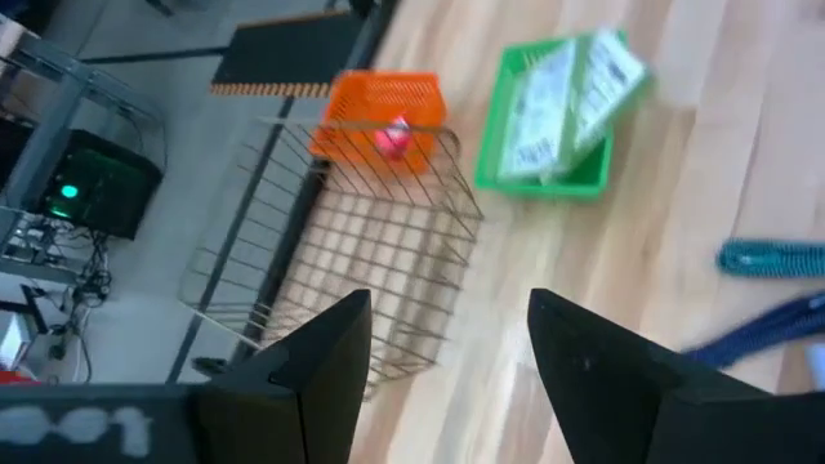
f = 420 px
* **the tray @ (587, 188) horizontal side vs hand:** Right.
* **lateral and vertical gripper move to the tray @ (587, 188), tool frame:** Right by 12.5 cm, down by 2.2 cm.
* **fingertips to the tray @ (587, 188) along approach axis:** 22.7 cm.
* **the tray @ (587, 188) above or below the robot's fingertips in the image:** Above.
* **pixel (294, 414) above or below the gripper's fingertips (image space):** Below.
